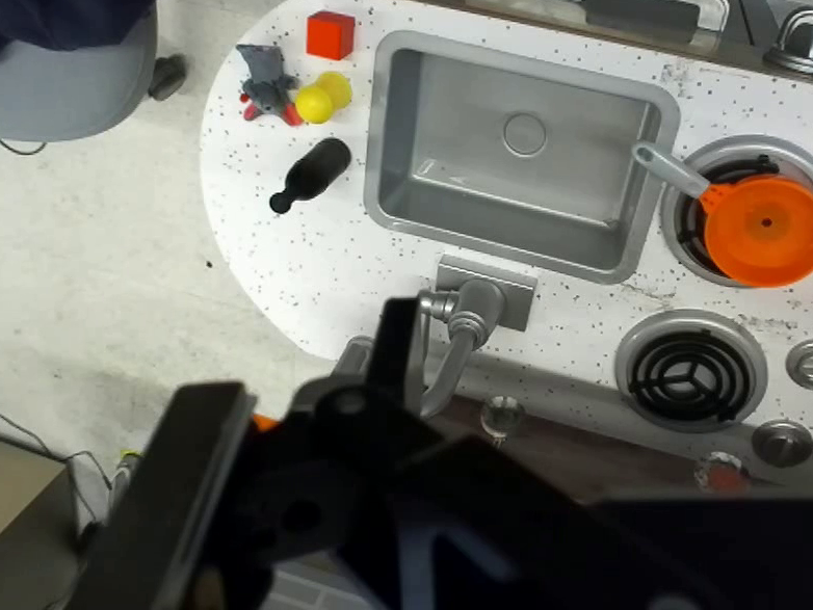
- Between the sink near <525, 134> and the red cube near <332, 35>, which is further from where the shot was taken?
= sink
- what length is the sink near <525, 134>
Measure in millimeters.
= 250
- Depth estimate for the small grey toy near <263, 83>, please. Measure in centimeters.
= 63.1
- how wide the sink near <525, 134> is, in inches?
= 7.0
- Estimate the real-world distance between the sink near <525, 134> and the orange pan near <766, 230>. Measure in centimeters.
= 23.1
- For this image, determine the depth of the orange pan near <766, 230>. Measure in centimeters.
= 59.3
